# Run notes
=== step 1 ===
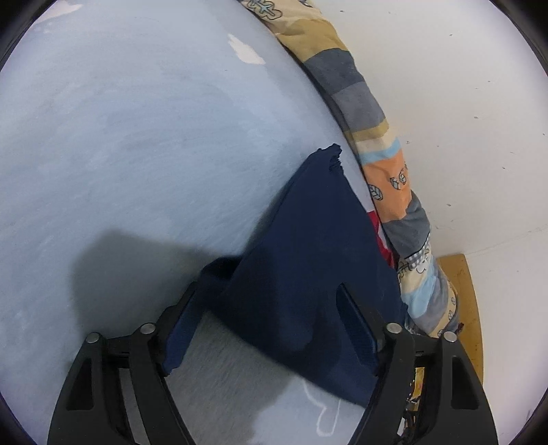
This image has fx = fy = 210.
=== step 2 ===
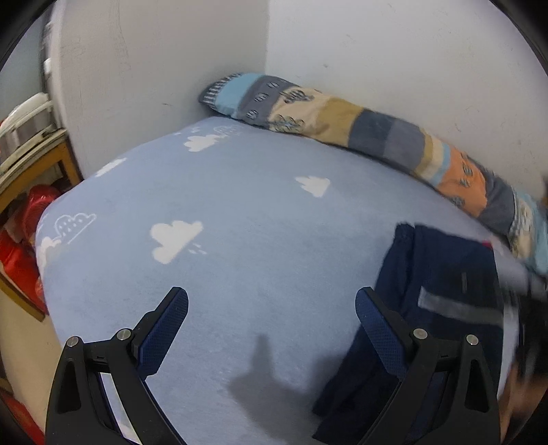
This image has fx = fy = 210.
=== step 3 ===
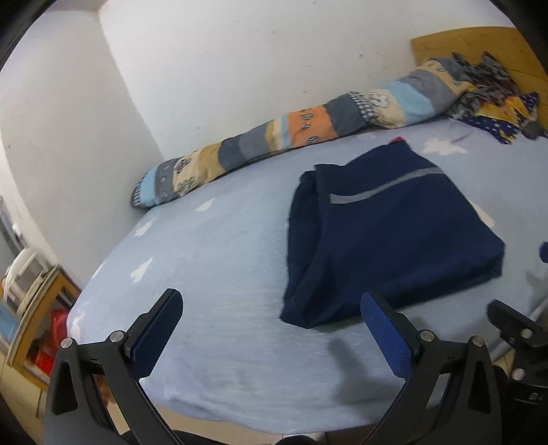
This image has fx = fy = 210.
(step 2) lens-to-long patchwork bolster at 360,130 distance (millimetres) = 513
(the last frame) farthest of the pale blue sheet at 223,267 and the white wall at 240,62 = white wall
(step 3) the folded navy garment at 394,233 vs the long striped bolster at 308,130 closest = folded navy garment
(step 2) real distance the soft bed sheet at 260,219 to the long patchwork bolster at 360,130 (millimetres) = 410
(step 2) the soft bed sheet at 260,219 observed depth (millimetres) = 346
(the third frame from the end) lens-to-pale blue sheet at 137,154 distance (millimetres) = 96
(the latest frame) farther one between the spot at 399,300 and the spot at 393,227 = spot at 393,227
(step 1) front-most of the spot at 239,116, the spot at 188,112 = spot at 188,112
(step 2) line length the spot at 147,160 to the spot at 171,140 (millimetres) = 135
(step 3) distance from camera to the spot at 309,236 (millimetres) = 276
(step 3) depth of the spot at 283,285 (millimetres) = 278
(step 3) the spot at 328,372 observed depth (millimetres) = 169
